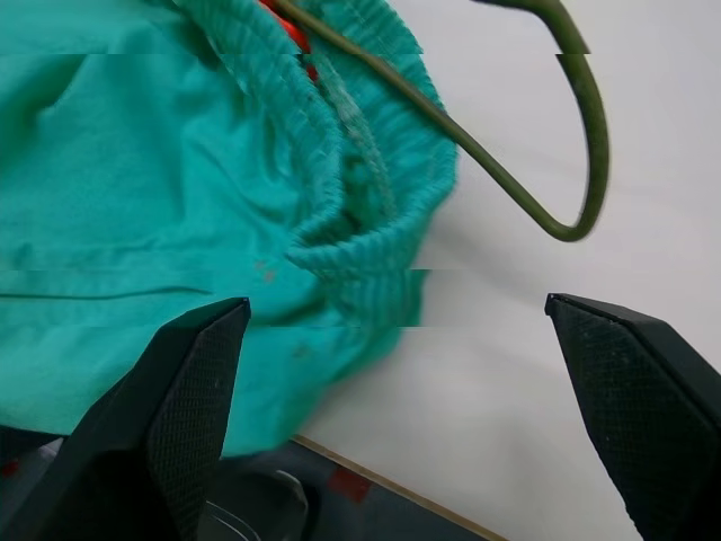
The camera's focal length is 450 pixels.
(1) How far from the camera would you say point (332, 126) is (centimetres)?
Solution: 14.7 centimetres.
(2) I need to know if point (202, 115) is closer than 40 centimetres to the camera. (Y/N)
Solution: Y.
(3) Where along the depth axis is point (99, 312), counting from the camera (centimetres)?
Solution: 14.6 centimetres.
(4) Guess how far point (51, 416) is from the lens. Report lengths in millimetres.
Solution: 145 millimetres.
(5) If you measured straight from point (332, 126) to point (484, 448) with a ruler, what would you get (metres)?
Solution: 0.120 metres.
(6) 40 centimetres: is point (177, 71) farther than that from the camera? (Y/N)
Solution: N.
